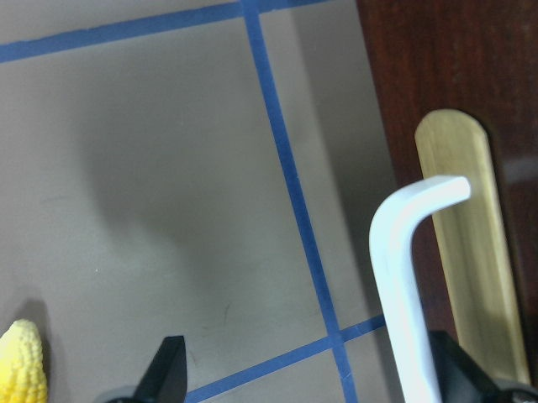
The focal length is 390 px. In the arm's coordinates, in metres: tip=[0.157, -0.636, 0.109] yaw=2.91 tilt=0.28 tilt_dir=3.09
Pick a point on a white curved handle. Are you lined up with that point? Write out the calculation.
White curved handle: at (397, 218)
Going straight down, the gripper lands at: (246, 276)
Gap right in the image ≈ 0.024 m
Gap up in the image ≈ 0.053 m
Image right, in the arm's axes = (cos(yaw), sin(yaw)) = (cos(2.91), sin(2.91)) = (-0.973, 0.230)
Image up, in the arm's axes = (-sin(yaw), cos(yaw)) = (-0.230, -0.973)
Move = gap right · image right + gap up · image up = 0.024 · (-0.973, 0.230) + 0.053 · (-0.230, -0.973) = (-0.036, -0.046) m
New position = tip + move = (0.157, -0.636) + (-0.036, -0.046) = (0.121, -0.682) m
Distance to move = √((-0.036)² + (-0.046)²) = 0.058 m
Lined up (within 0.02 m)? 0.058 ≥ 0.02, so no
